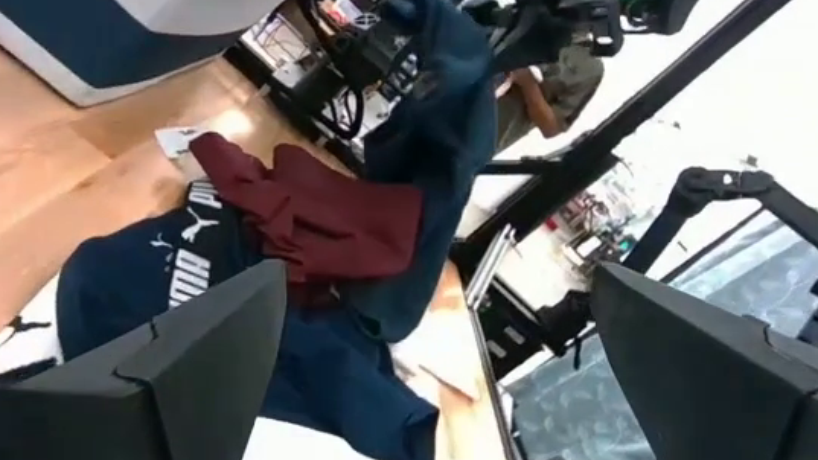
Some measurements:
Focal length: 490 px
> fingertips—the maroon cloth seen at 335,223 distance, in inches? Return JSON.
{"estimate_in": 12.9}
